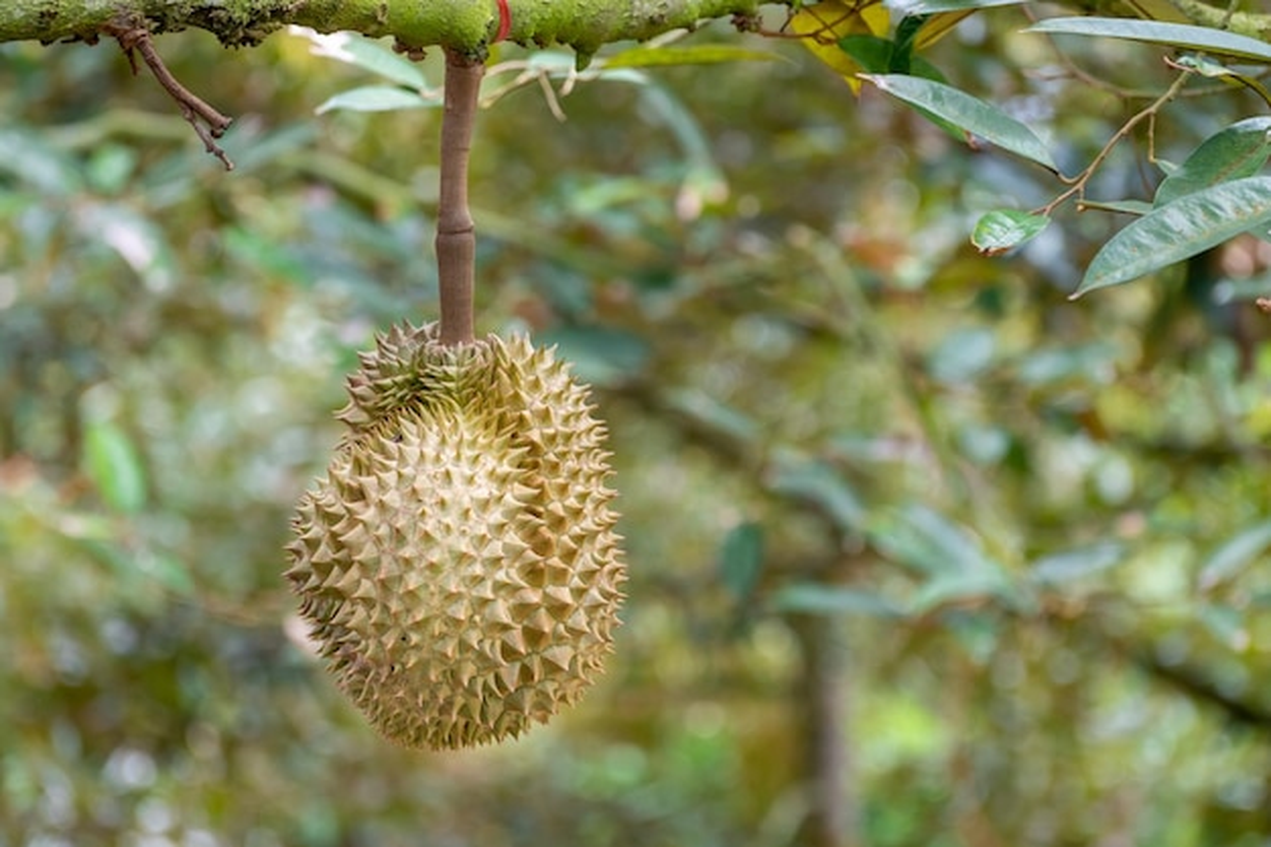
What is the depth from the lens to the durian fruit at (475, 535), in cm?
204.7
